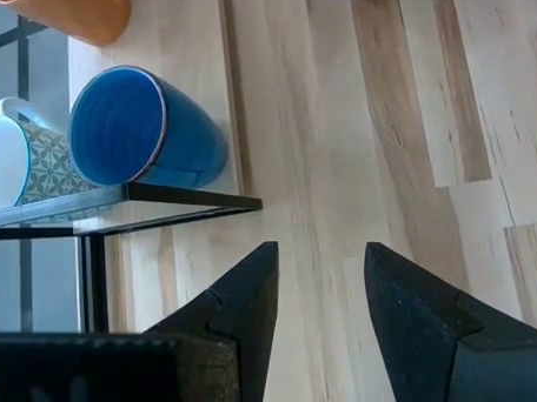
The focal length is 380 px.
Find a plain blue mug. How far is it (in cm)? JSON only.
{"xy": [144, 136], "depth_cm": 31.7}
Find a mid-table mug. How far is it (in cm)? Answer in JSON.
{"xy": [13, 171], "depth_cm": 28.3}
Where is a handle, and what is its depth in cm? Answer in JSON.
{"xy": [11, 104], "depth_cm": 32.0}
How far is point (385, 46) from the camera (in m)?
0.348
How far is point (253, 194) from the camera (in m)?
0.377
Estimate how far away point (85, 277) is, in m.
0.420
